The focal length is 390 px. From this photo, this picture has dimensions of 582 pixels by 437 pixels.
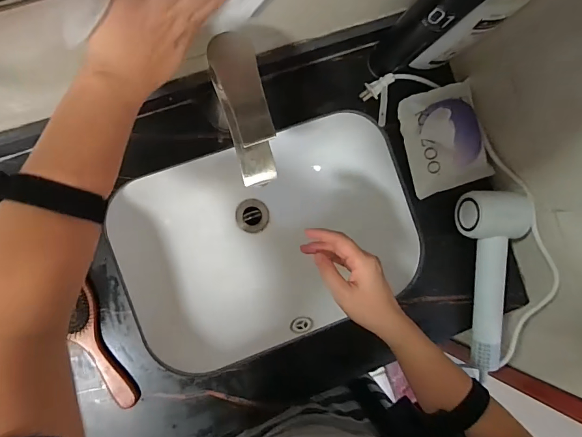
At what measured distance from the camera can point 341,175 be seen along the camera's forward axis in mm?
671

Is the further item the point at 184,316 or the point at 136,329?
the point at 184,316

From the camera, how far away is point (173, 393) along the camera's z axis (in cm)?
52.0

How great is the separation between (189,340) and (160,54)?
0.45 m

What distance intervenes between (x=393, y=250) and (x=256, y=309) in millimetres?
258

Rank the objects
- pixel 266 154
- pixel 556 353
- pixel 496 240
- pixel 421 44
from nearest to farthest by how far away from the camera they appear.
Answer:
pixel 266 154
pixel 421 44
pixel 496 240
pixel 556 353

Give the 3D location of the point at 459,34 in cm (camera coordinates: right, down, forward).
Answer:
(21.3, -23.4, 50.6)

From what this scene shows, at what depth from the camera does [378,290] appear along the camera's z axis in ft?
1.47

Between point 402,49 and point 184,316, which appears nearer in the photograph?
point 402,49

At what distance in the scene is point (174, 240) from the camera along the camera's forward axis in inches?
25.14

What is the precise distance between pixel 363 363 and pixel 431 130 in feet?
1.40

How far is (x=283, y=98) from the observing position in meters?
0.57

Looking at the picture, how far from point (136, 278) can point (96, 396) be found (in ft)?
0.56

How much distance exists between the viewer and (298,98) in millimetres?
579

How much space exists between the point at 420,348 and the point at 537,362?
0.37 metres

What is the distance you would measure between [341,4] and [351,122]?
6.82 inches

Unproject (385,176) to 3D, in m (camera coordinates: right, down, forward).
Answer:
(0.150, -0.068, 0.632)

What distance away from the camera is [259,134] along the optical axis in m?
0.37

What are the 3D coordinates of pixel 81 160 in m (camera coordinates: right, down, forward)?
(-0.158, -0.044, 0.280)

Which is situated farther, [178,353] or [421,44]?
[178,353]

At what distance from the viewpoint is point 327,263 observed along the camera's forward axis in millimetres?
466

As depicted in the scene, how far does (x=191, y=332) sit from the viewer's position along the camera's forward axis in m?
0.62

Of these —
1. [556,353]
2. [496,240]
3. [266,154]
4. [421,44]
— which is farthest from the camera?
[556,353]
